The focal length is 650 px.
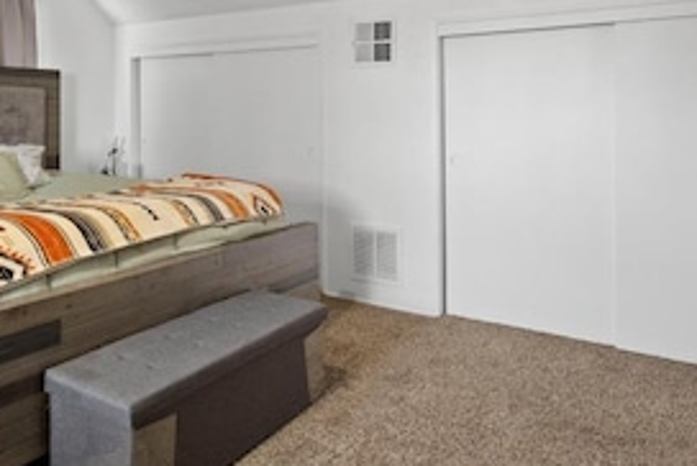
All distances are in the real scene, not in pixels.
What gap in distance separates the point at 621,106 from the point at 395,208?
4.73ft

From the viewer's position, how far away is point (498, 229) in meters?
4.18

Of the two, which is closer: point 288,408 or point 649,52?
point 288,408

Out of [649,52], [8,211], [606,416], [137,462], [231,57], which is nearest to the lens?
[137,462]

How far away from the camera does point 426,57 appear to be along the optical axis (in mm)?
4078

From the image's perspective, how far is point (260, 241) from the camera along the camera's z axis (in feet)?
10.1

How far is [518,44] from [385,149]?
3.43 feet

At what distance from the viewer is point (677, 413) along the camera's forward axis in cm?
308

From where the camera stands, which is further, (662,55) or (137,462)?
(662,55)

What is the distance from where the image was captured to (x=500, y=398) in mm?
3127

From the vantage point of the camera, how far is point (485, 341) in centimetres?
388

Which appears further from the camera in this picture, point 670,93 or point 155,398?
point 670,93

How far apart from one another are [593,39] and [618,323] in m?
1.56

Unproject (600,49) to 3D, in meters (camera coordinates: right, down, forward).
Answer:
(1.37, -1.05, 3.73)

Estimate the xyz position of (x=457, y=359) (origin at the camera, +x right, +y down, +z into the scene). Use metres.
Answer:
(0.51, 0.60, 3.57)

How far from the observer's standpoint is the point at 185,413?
6.95ft

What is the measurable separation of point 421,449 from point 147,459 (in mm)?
1066

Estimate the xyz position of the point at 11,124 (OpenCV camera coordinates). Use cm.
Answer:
(-237, -76, 414)

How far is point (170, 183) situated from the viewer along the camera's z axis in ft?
11.0

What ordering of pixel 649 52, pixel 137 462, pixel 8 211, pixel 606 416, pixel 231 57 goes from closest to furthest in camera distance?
pixel 137 462 → pixel 8 211 → pixel 606 416 → pixel 649 52 → pixel 231 57

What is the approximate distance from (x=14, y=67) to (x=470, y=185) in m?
3.23

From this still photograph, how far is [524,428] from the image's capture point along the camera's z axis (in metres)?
2.85

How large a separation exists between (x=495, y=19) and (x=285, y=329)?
2.36 meters
